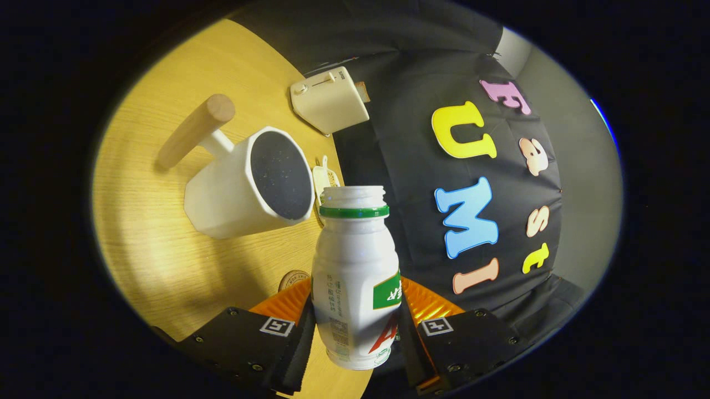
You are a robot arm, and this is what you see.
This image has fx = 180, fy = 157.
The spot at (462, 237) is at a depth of 706 mm.
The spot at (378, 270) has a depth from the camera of 89 mm.
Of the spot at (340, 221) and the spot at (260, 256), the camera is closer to the spot at (340, 221).
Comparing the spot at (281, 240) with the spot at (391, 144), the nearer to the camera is the spot at (281, 240).
